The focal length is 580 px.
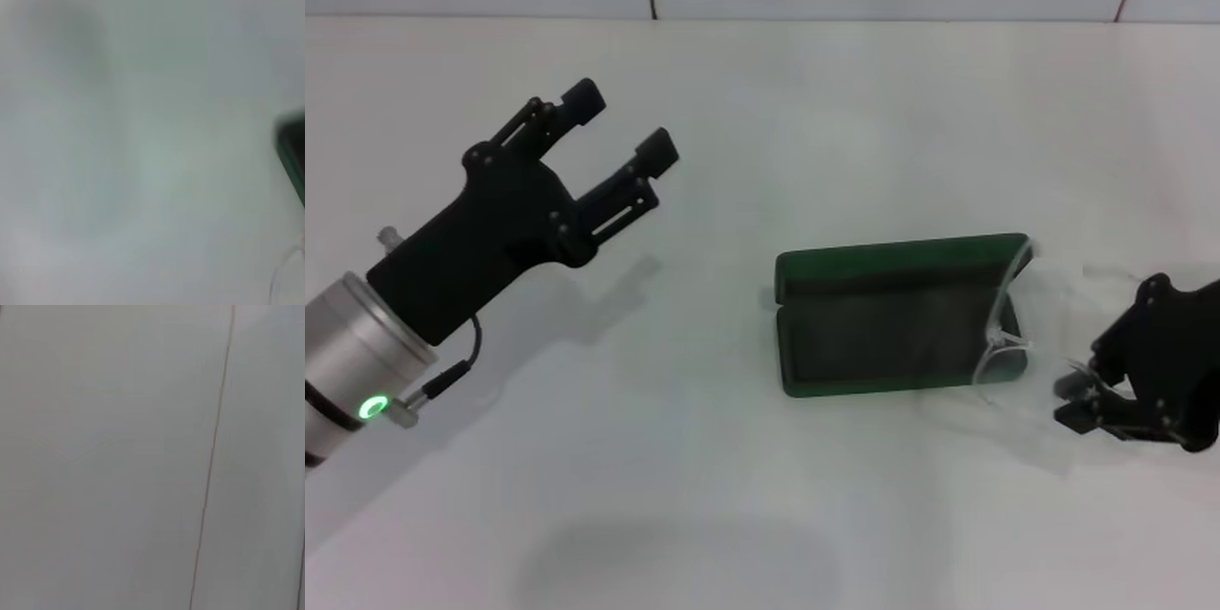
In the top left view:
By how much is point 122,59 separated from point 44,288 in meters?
0.16

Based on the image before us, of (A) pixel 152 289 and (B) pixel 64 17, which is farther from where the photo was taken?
(B) pixel 64 17

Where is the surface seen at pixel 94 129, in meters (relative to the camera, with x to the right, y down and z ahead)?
(-0.037, -0.015, 0.366)

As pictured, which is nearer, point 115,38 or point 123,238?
point 123,238

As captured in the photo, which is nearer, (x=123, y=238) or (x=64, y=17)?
(x=123, y=238)

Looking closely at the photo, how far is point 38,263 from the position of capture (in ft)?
1.06

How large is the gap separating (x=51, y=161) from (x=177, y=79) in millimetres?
98

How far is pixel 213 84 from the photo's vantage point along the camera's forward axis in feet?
1.24

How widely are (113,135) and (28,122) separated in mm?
57

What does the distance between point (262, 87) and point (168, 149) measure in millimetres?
75

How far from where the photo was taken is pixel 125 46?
0.40 m

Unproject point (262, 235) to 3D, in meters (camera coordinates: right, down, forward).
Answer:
(0.061, 0.046, 0.321)

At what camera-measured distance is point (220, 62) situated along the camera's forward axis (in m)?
0.39

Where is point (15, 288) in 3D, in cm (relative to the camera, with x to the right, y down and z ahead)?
(-7.4, 7.3, 31.6)

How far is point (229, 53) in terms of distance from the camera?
0.39 meters

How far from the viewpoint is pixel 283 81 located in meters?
0.37

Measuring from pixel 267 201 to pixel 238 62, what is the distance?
0.338 ft

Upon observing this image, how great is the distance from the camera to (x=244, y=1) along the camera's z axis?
1.351 feet

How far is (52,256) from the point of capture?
1.061 ft

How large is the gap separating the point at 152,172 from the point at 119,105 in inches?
2.18

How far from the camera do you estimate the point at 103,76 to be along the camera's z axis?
387 millimetres
